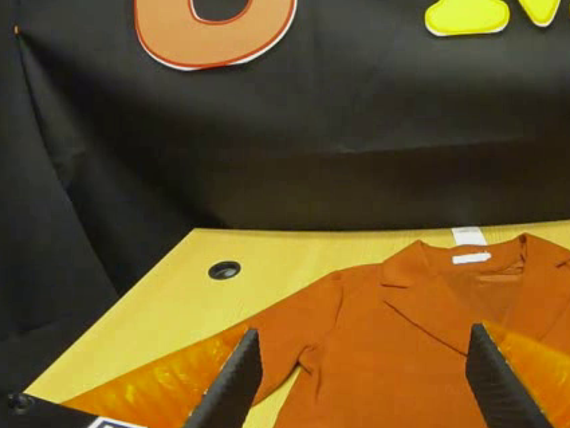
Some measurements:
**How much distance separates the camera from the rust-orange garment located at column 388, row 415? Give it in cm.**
35.8 centimetres

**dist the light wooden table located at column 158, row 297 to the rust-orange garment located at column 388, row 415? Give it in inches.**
16.0 inches

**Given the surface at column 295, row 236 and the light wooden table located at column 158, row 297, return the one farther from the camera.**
the surface at column 295, row 236

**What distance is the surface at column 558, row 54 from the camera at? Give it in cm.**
44.0 centimetres

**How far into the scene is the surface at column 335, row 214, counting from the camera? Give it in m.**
0.717 metres

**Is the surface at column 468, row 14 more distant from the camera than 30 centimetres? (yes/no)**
yes

